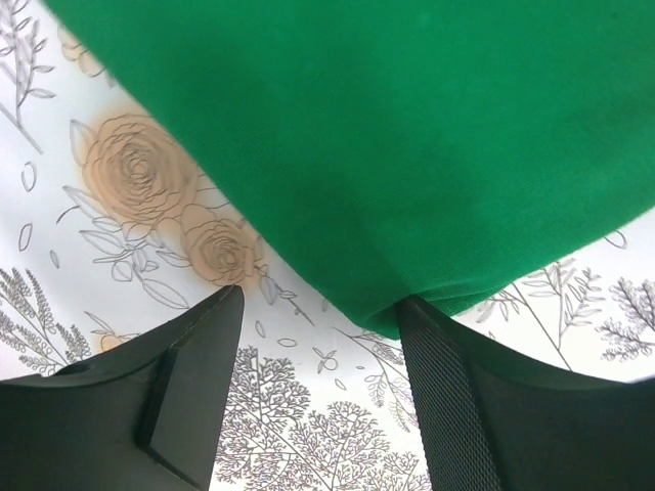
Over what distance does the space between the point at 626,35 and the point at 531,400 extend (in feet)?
0.401

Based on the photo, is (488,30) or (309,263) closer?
(488,30)

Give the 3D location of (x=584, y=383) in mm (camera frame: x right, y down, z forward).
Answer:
(43, 22, 64)

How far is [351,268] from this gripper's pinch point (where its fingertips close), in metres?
0.017

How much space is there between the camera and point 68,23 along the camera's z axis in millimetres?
129

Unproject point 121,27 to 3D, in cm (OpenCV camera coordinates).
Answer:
(-6.3, -7.0, 12.6)

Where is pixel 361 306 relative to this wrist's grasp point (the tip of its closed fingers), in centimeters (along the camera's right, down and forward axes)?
(1.7, 0.4, 0.2)

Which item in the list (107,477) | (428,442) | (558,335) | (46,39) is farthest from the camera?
(558,335)

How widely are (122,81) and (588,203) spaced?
0.163 meters

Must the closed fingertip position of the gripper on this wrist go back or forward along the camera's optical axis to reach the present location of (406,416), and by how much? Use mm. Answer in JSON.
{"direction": "forward", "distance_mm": 21}

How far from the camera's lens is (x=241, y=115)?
0.133 metres

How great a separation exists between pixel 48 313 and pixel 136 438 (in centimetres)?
13.0

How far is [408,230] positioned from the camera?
0.466 feet

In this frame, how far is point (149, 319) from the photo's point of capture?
6.46 inches

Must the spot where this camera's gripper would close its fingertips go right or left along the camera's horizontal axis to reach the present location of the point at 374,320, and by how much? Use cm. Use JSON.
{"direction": "right", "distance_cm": 2.2}

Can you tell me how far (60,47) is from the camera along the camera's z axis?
0.132 metres

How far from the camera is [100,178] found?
0.480 ft

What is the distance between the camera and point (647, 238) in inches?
5.48

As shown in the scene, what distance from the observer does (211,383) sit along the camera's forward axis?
111 mm

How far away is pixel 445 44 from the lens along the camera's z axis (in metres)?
0.122

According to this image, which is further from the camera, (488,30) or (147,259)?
(147,259)

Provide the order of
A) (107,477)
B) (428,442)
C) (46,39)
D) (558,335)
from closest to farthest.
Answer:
1. (107,477)
2. (428,442)
3. (46,39)
4. (558,335)

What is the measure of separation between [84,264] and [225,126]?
0.081 meters

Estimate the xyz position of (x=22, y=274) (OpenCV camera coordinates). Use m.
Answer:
(-0.121, 0.010, 0.162)

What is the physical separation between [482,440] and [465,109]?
100 mm

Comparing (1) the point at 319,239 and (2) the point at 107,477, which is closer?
(2) the point at 107,477

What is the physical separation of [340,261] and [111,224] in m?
0.088
